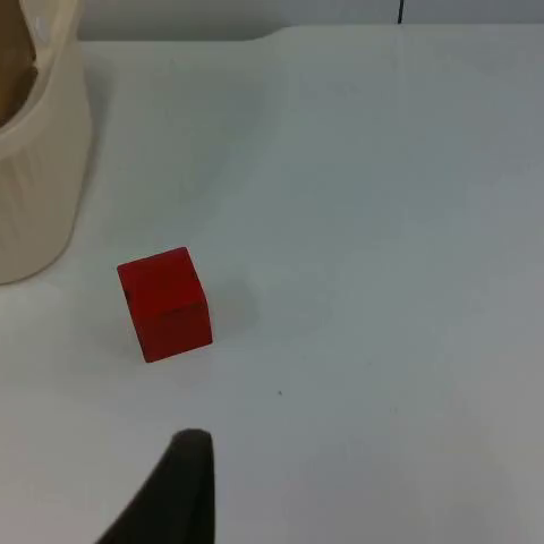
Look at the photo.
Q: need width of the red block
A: 4.9 centimeters
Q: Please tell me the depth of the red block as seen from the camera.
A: 43.8 centimeters
